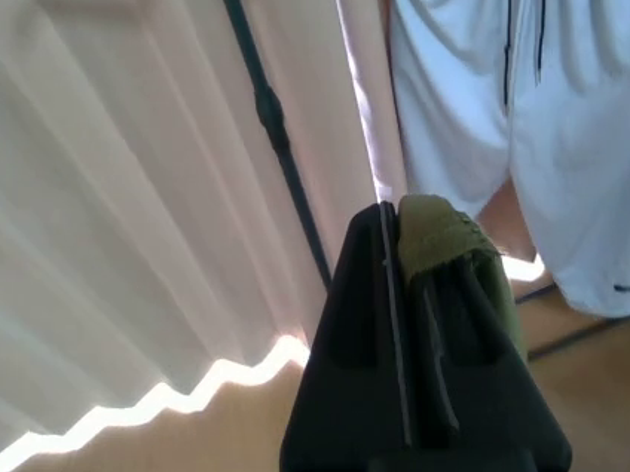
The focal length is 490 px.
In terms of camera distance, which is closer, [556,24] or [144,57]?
[556,24]

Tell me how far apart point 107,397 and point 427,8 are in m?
1.170

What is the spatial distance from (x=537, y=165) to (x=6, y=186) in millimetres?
857

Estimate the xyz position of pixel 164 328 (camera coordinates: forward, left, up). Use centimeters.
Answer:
(117.0, 35.2, -21.8)

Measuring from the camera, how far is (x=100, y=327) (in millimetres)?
1087

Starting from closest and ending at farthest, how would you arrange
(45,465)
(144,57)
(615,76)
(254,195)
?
(615,76) → (144,57) → (254,195) → (45,465)

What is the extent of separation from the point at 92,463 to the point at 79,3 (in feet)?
3.674

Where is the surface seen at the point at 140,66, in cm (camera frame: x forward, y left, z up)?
(77.5, 26.9, 26.5)

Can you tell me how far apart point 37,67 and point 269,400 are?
91.1 cm

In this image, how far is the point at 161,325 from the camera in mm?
1161

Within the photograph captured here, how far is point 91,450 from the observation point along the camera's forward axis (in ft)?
4.334

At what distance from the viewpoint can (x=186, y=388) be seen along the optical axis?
1307mm

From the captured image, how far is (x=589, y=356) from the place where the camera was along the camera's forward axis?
1103 millimetres

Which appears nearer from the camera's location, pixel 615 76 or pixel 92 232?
pixel 615 76

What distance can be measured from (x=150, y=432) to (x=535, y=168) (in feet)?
3.781

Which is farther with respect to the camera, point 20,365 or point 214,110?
point 20,365

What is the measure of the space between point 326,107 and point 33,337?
788 millimetres

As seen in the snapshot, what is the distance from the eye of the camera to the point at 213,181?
37.25 inches

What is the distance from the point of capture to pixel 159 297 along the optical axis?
112.3 cm

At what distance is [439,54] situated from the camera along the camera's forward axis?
790mm

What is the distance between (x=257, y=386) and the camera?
1315 mm

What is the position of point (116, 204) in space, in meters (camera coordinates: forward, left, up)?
(0.933, 0.366, 0.060)

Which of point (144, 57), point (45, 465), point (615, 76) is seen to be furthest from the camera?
point (45, 465)
